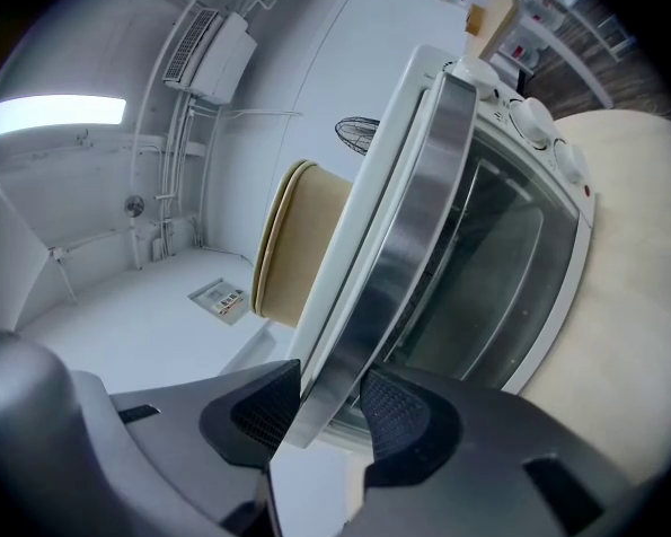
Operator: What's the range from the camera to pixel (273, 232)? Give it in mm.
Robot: Looks like 128 millimeters.
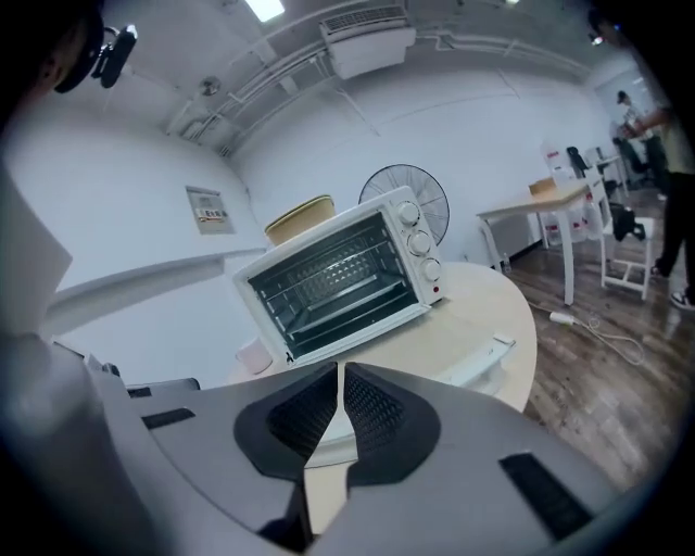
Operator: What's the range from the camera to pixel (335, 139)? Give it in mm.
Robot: Looks like 1557 millimeters.
